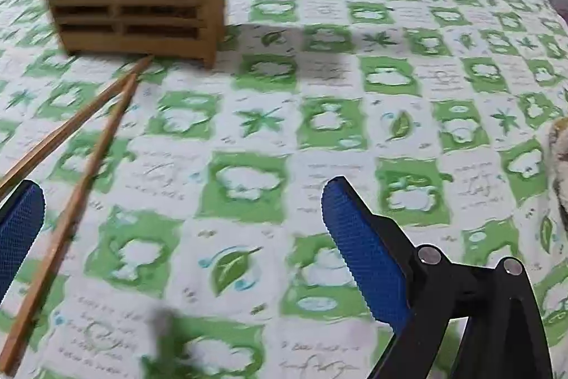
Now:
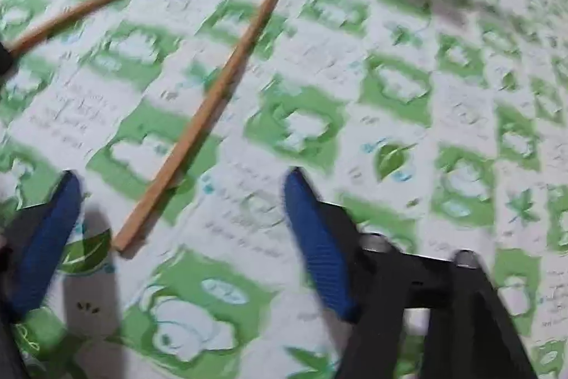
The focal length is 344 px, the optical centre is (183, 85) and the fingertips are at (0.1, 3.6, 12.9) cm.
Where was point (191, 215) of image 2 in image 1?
[48, 342]
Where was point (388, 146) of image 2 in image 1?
[229, 255]
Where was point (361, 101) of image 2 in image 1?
[199, 214]
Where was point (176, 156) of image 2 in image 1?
[31, 294]
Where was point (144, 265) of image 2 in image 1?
out of view
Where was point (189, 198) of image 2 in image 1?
[46, 329]
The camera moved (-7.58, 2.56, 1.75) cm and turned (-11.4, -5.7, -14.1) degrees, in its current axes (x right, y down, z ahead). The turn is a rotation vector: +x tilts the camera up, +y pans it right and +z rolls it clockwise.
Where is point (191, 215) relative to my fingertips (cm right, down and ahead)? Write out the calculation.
Match in image 1: (48, 342)
Lens distortion: too large to triangulate
Depth ≈ 12.4 cm
Right of the camera ≈ 0.3 cm
Down from the camera ≈ 4.9 cm
Offset = (right, down, depth) - fingertips = (0.3, 4.9, 12.4) - (0.1, 3.6, 12.9) = (0.2, 1.3, -0.5) cm
Between the fingers? maybe
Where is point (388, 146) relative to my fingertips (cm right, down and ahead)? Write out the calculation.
Match in image 1: (229, 255)
Lens distortion: too large to triangulate
Depth ≈ 13.7 cm
Right of the camera ≈ 9.5 cm
Down from the camera ≈ 2.8 cm
Offset = (right, down, depth) - fingertips = (9.5, 2.8, 13.7) - (0.1, 3.6, 12.9) = (9.4, -0.8, 0.8) cm
Between the fingers? no
